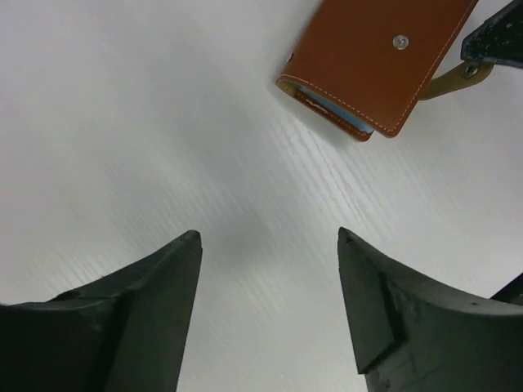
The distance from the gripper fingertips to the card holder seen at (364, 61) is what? 11.6 cm
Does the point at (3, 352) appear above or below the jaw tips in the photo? below
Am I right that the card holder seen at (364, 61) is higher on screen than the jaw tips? yes
